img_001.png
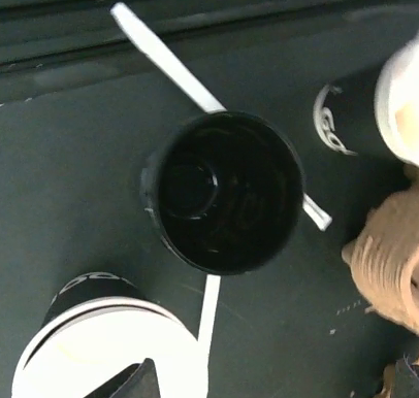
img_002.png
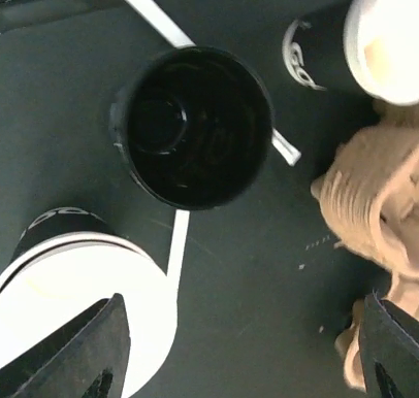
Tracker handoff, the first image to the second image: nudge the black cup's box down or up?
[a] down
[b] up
b
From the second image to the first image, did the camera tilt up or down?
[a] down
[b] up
b
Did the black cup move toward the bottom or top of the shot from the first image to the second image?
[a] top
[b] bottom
a
